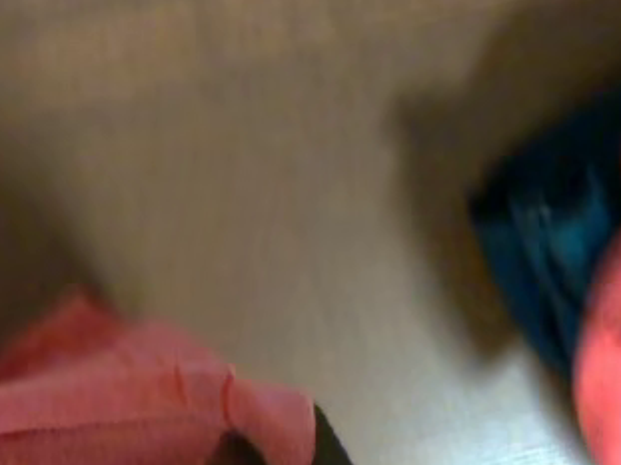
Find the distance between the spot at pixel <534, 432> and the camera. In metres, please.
0.313 m

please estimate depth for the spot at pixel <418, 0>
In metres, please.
0.304 m

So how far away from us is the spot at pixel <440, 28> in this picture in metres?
0.305 m

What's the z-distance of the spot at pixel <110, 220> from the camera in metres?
0.288 m

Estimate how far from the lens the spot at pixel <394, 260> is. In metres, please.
0.304 m

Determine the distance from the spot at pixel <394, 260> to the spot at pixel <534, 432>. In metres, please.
0.108 m

